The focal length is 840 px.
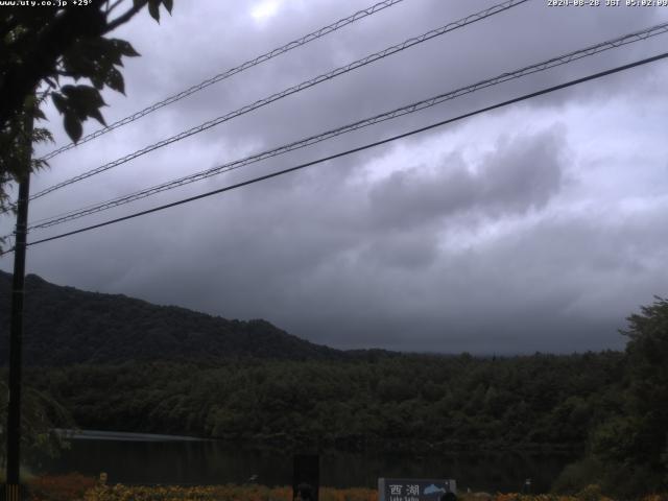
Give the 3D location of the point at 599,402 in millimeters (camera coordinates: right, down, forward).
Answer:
(14876, 8505, 47125)

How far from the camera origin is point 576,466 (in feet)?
111

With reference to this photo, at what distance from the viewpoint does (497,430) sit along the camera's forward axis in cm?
4597

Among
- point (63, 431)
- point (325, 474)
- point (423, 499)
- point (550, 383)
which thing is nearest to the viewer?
point (423, 499)

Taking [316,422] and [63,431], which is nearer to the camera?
[63,431]

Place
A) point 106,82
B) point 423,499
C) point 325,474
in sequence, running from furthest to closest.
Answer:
point 325,474
point 423,499
point 106,82

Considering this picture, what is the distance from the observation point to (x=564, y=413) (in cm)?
4866

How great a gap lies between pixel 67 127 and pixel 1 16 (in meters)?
0.48

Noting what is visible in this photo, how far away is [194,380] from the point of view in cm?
5369

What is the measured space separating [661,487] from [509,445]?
61.4 feet

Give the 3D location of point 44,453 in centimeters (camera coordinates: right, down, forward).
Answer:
(-672, 471, 1952)

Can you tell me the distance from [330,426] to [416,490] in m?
33.1

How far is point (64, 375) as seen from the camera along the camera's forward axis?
4881 cm

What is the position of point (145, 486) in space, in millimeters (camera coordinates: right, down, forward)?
(-4229, 5307, 18891)

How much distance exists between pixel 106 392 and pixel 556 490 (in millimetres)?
29733

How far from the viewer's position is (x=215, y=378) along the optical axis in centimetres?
5509

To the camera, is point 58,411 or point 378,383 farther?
point 378,383

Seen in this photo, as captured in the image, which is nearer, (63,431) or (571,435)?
(63,431)

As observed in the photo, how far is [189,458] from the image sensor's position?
115 feet

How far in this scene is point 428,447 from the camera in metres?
43.5

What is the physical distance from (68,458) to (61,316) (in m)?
40.4

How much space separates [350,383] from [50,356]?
26314 mm

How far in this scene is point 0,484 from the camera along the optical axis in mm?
17469
